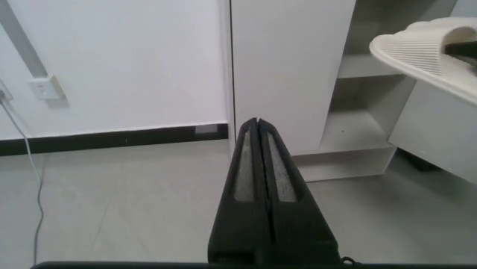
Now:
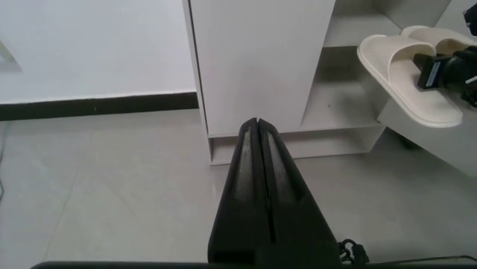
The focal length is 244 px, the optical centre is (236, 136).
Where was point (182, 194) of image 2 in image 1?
[212, 216]
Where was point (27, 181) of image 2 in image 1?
[65, 206]
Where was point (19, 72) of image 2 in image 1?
[67, 107]
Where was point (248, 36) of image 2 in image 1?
[278, 69]
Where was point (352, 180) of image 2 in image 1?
[371, 200]
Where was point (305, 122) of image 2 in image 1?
[323, 145]
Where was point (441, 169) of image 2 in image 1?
[454, 188]
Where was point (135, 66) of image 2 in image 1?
[167, 100]
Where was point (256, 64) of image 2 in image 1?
[283, 92]
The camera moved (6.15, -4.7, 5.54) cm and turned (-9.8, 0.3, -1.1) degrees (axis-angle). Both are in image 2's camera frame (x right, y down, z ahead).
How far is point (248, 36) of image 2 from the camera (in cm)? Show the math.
In image 1: (278, 69)
Lens distortion: small
Corrected for the turn = (278, 69) rotated by (9.8, -0.3, 1.1) degrees = (281, 22)
Shift in x = 281 - 248 = 33 px
Pixels from centre = 281 - 236 = 45 px
Depth = (focal length * move right - pixels from centre * move ahead) / shift = (244 * 6.15 - 45 * 5.54) / 33 = (1500.6 - 249.3) / 33 = 1251.3 / 33 = 37.9 cm
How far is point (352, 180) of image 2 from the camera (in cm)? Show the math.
In image 1: (371, 200)
Lens distortion: small
Corrected for the turn = (371, 200) rotated by (9.8, -0.3, 1.1) degrees = (365, 159)
Shift in y = 159 - 180 = -21 px
Pixels from centre = 159 - 136 = 23 px
Depth = (focal length * move down - pixels from centre * move ahead) / shift = (244 * (-4.7) - 23 * 5.54) / (-21) = (-1146.8 - 127.42) / (-21) = -1274.22 / (-21) = 60.7 cm
